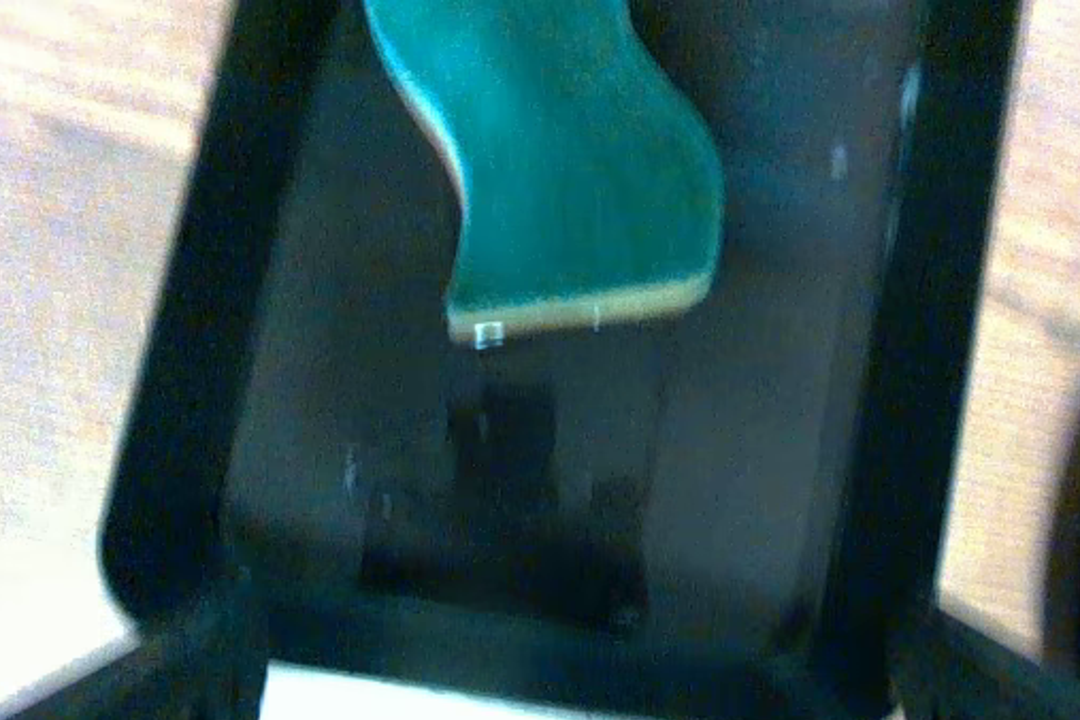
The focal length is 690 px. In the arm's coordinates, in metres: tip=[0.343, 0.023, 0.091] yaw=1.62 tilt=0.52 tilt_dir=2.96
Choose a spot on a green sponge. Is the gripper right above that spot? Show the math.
Green sponge: at (557, 173)
Where the gripper would land: (531, 524)
Offset right in the picture ≈ 0.003 m
Offset up in the picture ≈ 0.089 m
Picture right, in the arm's axes = (cos(yaw), sin(yaw)) = (cos(1.62), sin(1.62)) = (-0.049, 0.999)
Picture up, in the arm's axes = (-sin(yaw), cos(yaw)) = (-0.999, -0.049)
Move = offset right × picture right + offset up × picture up = 0.003 × (-0.049, 0.999) + 0.089 × (-0.999, -0.049) = (-0.089, -0.001) m
Target = tip + move = (0.343, 0.023) + (-0.089, -0.001) = (0.254, 0.022) m
Length of the move = √((-0.089)² + (-0.001)²) = 0.089 m
Lined up (within 0.02 m)? 0.089 ≥ 0.02, so no
